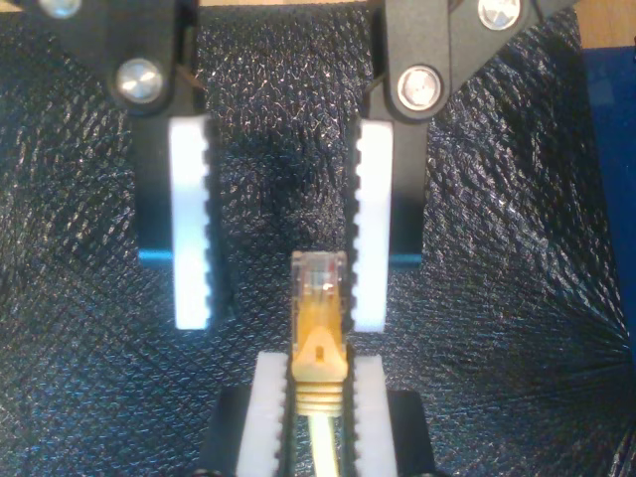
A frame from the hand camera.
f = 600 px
Estimate depth: the point at (427, 195). Use a full sentence. The point at (427, 195) has a depth from the camera of 48.2 cm.
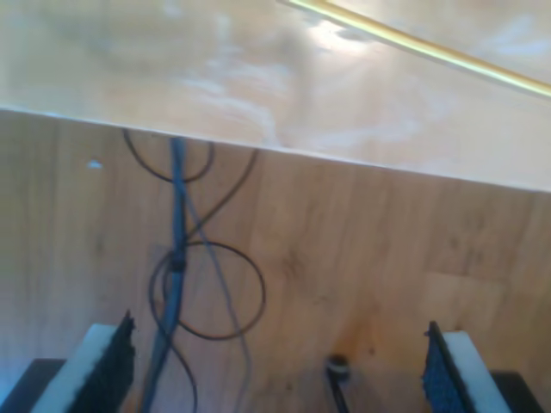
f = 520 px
Estimate depth: the point at (27, 351). Use a full sentence. The point at (27, 351) has a depth from the camera of 113.7 cm.
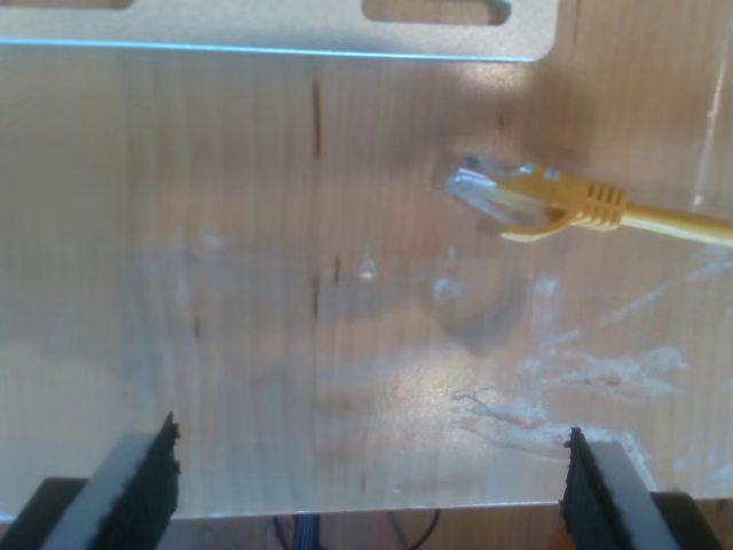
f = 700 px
Estimate depth: the point at (234, 185). Use a full sentence. The point at (234, 185) has a depth from the camera of 15.9 cm.
